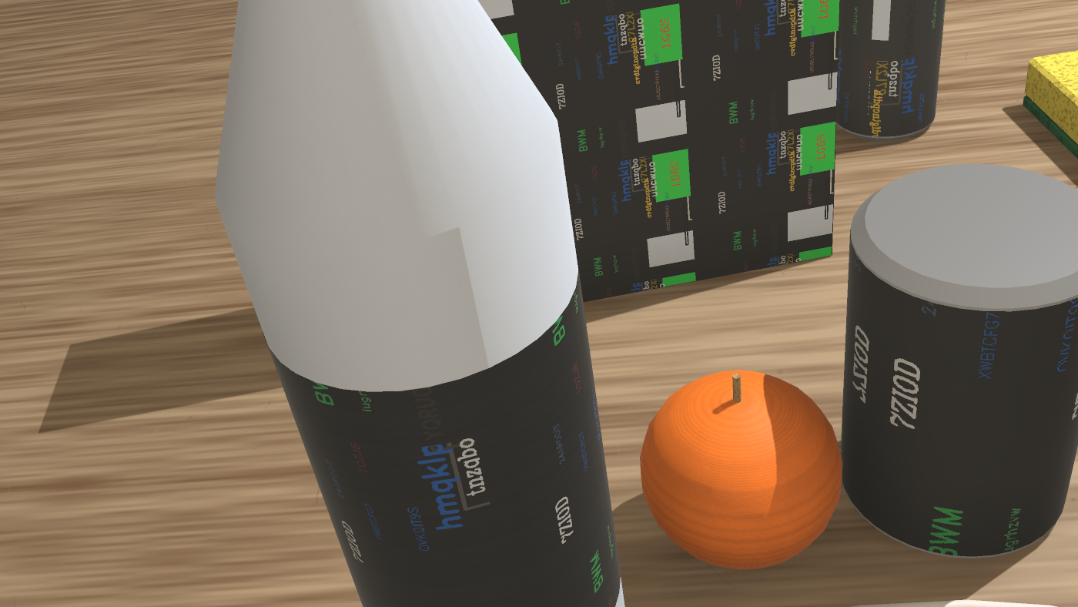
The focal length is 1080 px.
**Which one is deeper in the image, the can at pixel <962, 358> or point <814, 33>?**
Of point <814, 33> and the can at pixel <962, 358>, the one with the larger depth is point <814, 33>.

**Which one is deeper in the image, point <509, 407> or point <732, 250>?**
Of point <732, 250> and point <509, 407>, the one with the larger depth is point <732, 250>.

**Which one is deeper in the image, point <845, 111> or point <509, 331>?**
Of point <509, 331> and point <845, 111>, the one with the larger depth is point <845, 111>.

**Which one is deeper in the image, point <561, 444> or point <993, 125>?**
Of point <993, 125> and point <561, 444>, the one with the larger depth is point <993, 125>.

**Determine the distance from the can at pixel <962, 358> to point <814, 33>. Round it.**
As the crow flies, the can at pixel <962, 358> to point <814, 33> is 18 centimeters.

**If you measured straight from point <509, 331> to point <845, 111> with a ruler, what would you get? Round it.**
Point <509, 331> and point <845, 111> are 40 centimeters apart.

